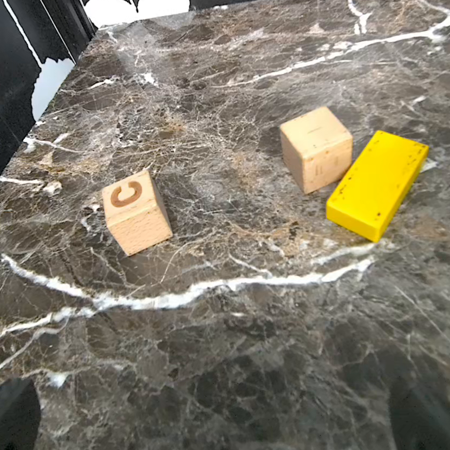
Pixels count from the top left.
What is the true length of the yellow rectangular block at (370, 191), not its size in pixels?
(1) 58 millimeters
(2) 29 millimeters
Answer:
(1)
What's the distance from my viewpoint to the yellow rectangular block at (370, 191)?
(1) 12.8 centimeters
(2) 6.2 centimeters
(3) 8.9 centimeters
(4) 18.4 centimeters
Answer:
(4)
